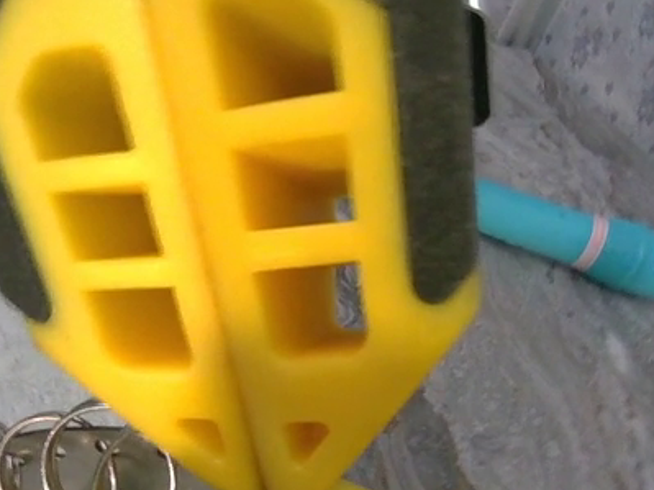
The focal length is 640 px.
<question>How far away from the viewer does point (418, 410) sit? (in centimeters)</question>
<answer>Approx. 30.5 cm</answer>
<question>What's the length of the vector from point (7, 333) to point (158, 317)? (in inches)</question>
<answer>Approx. 9.0 in</answer>
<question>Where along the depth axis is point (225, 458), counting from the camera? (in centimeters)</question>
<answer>Approx. 7.0 cm</answer>
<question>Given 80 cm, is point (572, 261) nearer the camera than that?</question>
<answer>Yes</answer>
